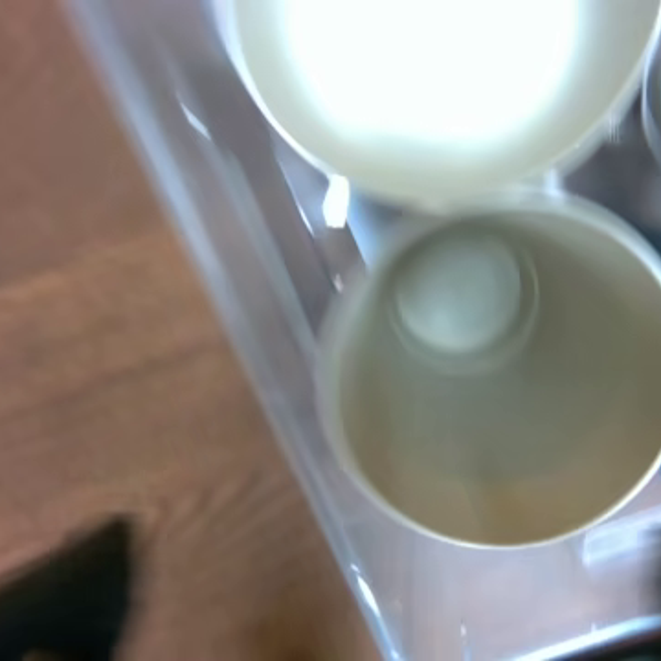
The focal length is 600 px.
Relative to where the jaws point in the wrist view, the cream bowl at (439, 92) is 50 millimetres up.
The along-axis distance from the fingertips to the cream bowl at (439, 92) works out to 238 millimetres.
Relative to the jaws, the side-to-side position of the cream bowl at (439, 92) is 17 millimetres right.
